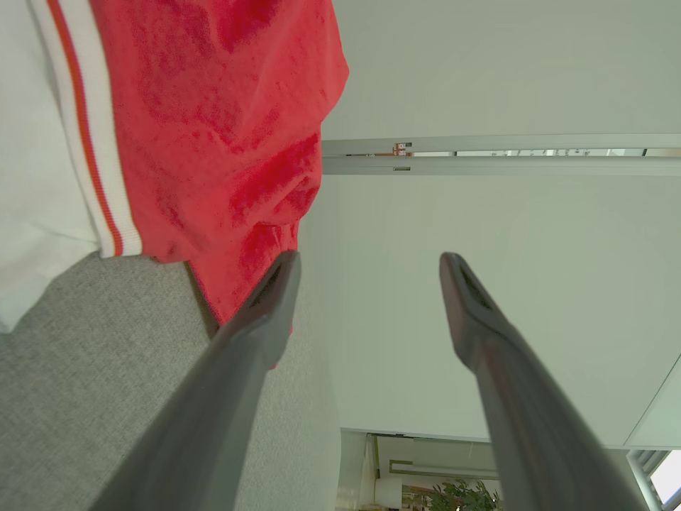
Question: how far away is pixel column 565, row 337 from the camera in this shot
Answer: 78.5cm.

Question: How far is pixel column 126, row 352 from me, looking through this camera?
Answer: 16.4cm.

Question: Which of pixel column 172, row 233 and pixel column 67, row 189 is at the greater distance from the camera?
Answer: Pixel column 172, row 233.

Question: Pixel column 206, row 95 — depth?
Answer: 15.9cm.

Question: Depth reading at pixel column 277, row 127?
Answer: 20.8cm.

